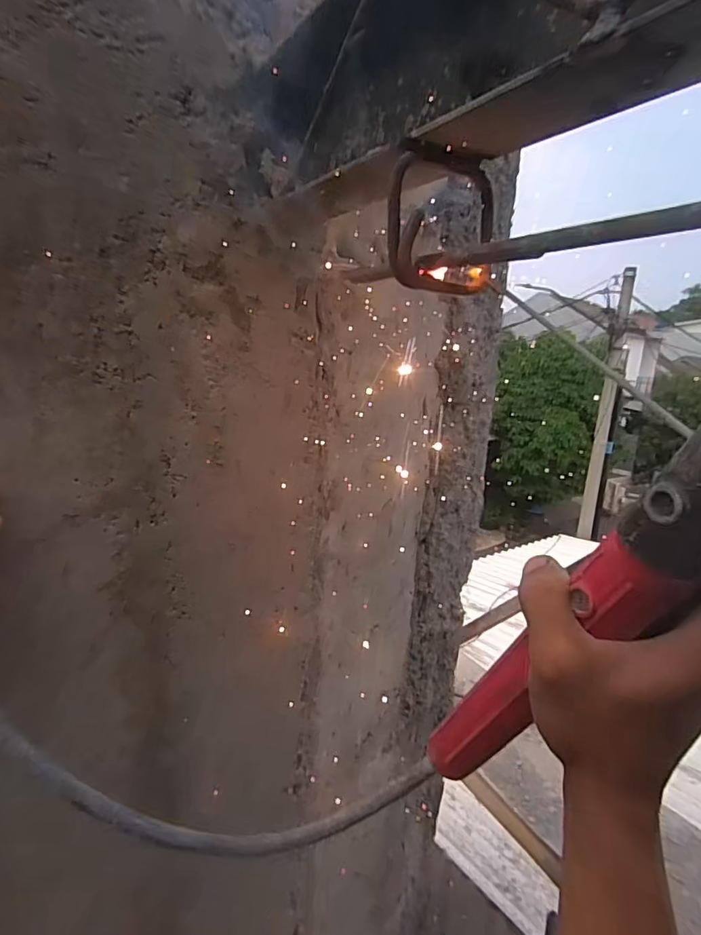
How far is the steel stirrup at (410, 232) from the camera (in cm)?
29.9
